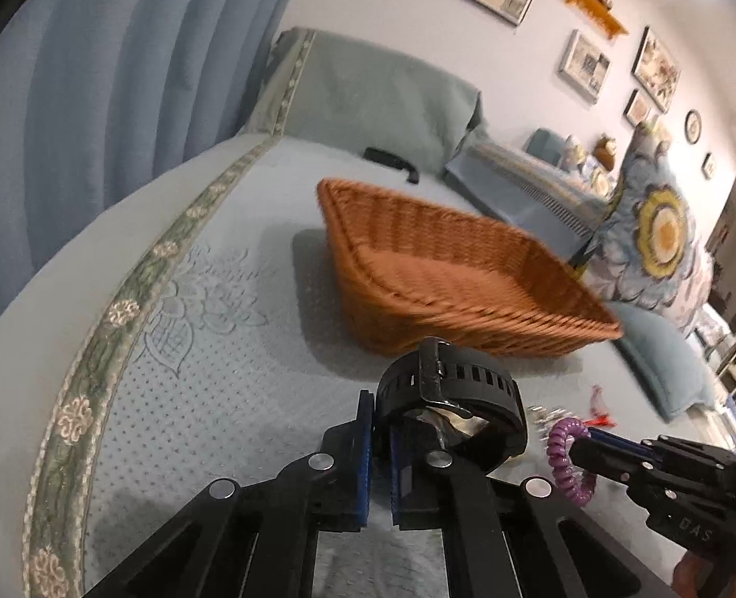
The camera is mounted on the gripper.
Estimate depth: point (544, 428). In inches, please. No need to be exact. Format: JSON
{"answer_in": 8}
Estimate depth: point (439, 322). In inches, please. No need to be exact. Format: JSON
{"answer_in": 6}
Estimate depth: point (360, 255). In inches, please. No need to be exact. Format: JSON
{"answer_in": 7}
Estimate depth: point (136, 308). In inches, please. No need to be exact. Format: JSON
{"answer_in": 7}
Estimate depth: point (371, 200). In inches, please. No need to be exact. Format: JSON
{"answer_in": 12}
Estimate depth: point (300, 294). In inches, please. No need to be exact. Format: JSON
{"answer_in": 9}
